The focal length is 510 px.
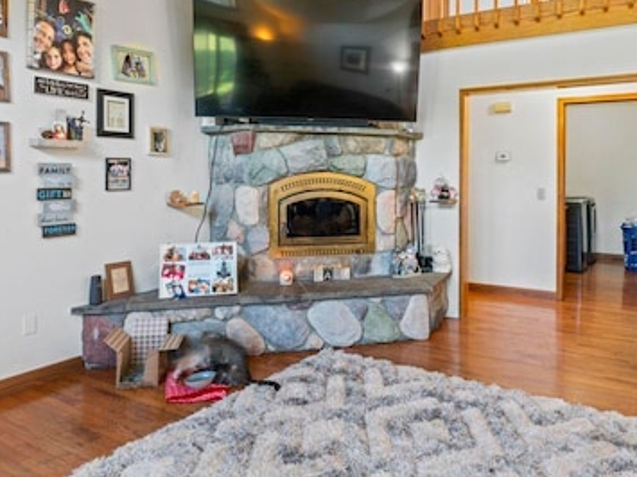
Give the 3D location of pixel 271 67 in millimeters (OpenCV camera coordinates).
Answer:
(-318, -1214, 3544)

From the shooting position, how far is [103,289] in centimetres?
335

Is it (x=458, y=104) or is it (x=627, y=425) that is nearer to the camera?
(x=627, y=425)

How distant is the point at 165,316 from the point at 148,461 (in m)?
1.22

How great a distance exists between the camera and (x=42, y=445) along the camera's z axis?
8.08ft

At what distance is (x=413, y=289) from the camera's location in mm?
3612

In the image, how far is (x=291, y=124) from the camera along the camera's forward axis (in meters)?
3.73

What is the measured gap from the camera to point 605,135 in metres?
6.61

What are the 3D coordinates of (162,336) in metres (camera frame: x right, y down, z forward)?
(-0.93, 0.58, 3.31)

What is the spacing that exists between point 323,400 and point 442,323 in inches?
65.7

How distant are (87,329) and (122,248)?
52cm

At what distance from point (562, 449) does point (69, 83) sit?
321cm

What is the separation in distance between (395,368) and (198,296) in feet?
4.37

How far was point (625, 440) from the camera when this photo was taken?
2187mm

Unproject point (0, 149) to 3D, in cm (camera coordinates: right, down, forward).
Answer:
(-167, -49, 286)

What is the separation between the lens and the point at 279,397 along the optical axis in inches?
109

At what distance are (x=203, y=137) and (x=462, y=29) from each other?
2239 millimetres

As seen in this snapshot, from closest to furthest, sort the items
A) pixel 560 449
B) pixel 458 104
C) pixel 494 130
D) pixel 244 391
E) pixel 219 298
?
pixel 560 449 < pixel 244 391 < pixel 219 298 < pixel 458 104 < pixel 494 130

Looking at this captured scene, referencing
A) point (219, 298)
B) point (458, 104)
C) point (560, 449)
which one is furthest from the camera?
point (458, 104)

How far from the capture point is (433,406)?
102 inches

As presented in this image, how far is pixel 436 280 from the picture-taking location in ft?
12.6

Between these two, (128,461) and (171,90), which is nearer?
(128,461)

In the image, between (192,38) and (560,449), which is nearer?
(560,449)
